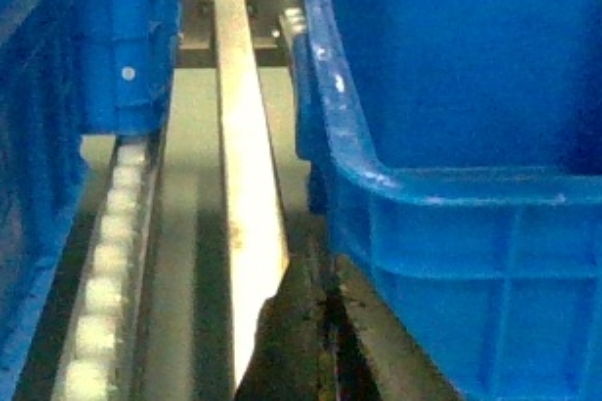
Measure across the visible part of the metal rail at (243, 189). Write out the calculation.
Real size ≈ 3.7 cm
Endpoints: (226, 191), (277, 188)
Apparent size = √((277 - 226)² + (191 - 188)²) = 51 px
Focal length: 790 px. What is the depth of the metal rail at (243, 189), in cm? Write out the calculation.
Depth = focal length × real size / apparent size = 790 × 3.7 / 51 = 57.3 cm
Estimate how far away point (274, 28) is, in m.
1.02
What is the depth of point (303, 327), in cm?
8.6
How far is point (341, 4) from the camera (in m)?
0.52
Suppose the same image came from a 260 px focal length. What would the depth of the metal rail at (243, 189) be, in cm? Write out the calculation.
Depth = focal length × real size / apparent size = 260 × 3.7 / 51 = 18.9 cm
